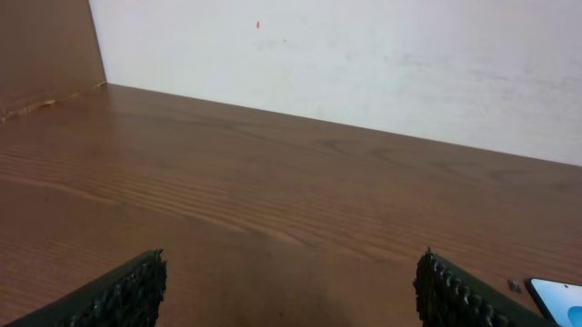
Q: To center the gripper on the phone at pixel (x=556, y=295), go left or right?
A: Right.
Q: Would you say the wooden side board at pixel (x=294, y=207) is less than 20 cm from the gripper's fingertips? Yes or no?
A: No.
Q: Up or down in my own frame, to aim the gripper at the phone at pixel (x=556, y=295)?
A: Down.
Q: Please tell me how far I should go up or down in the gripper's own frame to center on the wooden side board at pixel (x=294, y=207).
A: 14.3 cm down.
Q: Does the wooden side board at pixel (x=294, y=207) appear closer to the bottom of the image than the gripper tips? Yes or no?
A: No.
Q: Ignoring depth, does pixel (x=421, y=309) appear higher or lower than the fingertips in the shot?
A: Lower.
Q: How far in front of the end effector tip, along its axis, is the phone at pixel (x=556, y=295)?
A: Roughly 13.3 cm.
